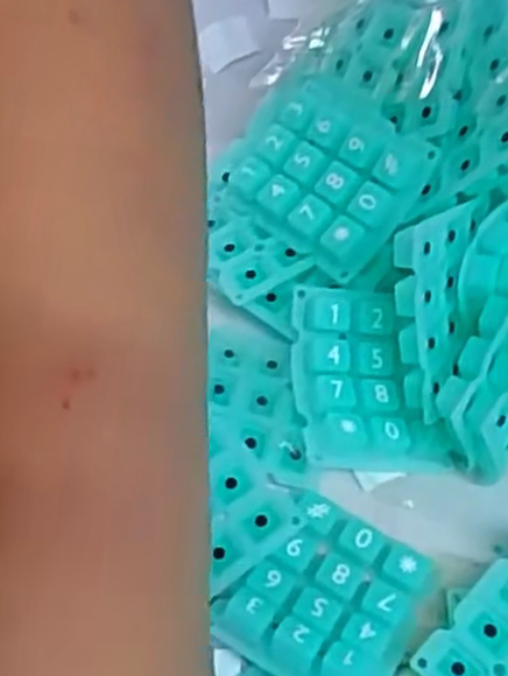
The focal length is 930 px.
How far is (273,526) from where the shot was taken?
26.0 cm

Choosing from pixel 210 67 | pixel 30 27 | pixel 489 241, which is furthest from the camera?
pixel 210 67

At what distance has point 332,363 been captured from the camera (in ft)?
0.938

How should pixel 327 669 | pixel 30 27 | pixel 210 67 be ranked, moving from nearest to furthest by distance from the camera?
1. pixel 30 27
2. pixel 327 669
3. pixel 210 67

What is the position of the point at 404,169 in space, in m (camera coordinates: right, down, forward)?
(0.046, -0.051, 0.292)

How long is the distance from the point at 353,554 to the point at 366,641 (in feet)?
0.090

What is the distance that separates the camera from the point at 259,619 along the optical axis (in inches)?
9.75

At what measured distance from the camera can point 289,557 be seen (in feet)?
0.858

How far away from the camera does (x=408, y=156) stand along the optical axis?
29.2cm

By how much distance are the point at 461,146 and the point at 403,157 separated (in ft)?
0.057

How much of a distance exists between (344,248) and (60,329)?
0.173 meters

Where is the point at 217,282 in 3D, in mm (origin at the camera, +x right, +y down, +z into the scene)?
(-12, -18, 306)

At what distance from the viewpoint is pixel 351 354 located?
291mm

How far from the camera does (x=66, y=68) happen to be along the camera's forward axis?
0.510 feet

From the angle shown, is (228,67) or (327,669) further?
(228,67)

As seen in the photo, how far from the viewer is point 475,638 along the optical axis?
0.250m

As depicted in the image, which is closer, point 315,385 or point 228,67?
point 315,385

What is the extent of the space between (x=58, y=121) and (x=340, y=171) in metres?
0.159

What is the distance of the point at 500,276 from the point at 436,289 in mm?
19

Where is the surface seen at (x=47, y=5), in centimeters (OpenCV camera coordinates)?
(-3.5, -5.5, 15.4)

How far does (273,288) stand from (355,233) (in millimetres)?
32

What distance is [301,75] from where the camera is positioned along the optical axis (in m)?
0.317

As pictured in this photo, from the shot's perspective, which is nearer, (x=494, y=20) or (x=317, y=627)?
(x=317, y=627)
